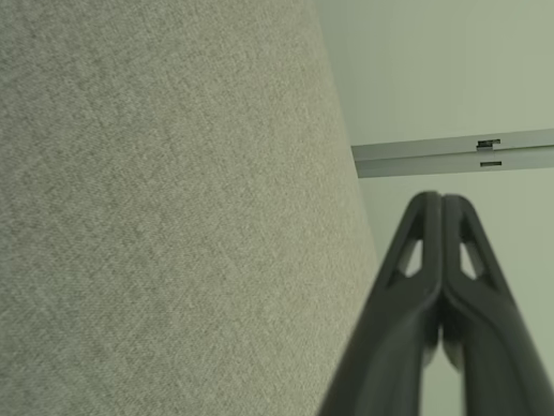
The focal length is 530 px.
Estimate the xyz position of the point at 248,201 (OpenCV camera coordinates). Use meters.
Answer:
(-0.014, -0.003, 0.285)

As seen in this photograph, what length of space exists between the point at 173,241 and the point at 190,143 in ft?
0.14

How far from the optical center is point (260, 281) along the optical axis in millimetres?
294

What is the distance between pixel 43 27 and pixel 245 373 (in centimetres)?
17.7

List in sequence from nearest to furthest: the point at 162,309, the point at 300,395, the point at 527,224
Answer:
the point at 162,309
the point at 300,395
the point at 527,224

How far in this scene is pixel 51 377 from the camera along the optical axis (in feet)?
0.61

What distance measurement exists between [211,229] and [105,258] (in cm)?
6.1

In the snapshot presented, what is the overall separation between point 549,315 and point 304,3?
2.568 feet

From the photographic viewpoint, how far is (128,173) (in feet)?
0.70

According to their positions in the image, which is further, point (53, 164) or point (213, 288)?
point (213, 288)

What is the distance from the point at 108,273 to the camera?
0.20 meters

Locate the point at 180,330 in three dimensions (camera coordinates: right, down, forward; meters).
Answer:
(-0.038, 0.051, 0.237)

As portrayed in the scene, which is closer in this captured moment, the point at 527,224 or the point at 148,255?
the point at 148,255

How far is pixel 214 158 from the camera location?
0.26m

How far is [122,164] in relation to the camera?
0.692ft

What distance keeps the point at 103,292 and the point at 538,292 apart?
0.86 metres

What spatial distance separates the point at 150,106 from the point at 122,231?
0.05m

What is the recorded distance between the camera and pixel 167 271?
23.0 centimetres

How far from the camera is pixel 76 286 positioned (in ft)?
0.63

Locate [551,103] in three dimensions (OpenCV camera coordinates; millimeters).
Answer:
(372, -144, 663)

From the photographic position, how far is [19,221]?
17.5cm

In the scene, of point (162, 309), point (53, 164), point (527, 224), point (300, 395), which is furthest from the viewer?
point (527, 224)
